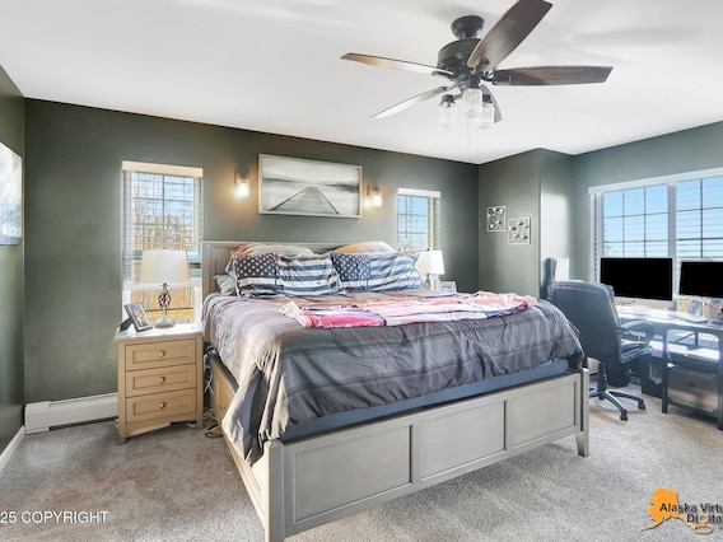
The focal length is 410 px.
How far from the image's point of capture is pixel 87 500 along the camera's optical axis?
2138 mm

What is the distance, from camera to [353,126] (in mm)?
3714

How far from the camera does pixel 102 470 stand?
2451mm

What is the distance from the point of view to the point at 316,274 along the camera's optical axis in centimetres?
330

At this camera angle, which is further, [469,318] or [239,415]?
[469,318]

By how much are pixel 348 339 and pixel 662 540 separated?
1.62 metres

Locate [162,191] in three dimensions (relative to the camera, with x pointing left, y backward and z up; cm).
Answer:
(171, -362, 68)

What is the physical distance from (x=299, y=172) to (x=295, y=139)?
327 millimetres

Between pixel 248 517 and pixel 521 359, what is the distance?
157 cm

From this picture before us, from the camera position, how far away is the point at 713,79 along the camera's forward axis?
103 inches

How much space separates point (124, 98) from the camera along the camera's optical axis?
10.2 ft

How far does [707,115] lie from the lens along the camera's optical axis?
10.7ft

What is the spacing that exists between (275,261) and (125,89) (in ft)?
5.13

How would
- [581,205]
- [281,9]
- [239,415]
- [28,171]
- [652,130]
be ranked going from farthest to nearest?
[581,205]
[652,130]
[28,171]
[281,9]
[239,415]

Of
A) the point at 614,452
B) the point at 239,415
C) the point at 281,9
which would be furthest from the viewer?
the point at 614,452

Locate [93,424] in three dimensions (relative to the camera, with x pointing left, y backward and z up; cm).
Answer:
(201, -317, -115)

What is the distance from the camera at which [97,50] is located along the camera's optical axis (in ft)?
7.82

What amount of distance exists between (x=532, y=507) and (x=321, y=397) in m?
1.25

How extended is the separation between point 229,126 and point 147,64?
1.20 metres

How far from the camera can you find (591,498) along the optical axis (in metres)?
2.05

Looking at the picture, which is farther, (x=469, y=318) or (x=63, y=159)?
(x=63, y=159)

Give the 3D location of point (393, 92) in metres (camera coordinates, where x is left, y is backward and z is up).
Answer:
(-0.23, -2.93, 1.27)

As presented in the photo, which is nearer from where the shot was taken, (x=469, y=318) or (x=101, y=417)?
(x=469, y=318)
